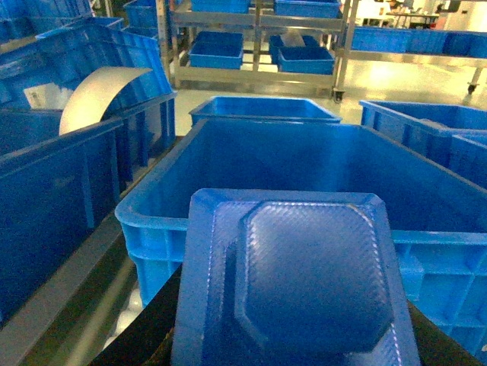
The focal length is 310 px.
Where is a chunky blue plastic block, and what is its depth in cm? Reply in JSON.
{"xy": [335, 309], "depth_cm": 6.0}
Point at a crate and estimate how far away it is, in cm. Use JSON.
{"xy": [290, 110], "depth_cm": 100.6}
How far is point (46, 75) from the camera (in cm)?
58.0
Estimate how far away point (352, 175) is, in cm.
60.0
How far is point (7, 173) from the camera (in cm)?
29.6
